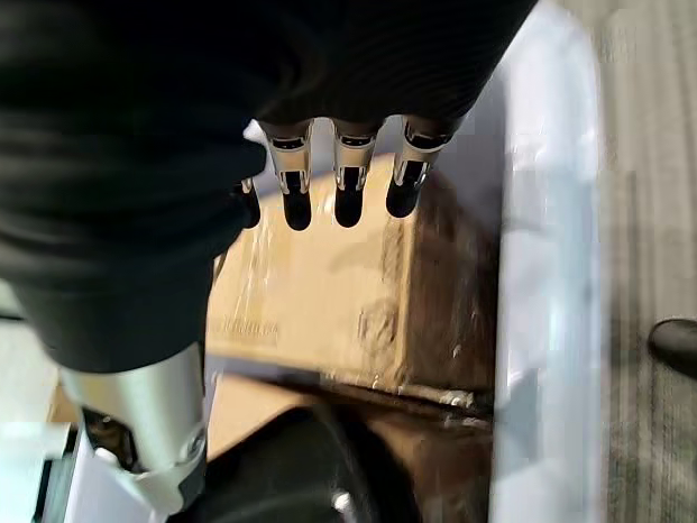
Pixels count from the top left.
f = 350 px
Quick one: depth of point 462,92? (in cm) 8.1 cm.
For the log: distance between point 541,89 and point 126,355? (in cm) 15.9 cm.
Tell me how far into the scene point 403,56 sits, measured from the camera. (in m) 0.068 m.
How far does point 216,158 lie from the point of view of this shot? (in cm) 5.5 cm.
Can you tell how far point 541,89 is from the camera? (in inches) 5.5 in.
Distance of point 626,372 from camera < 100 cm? Yes.
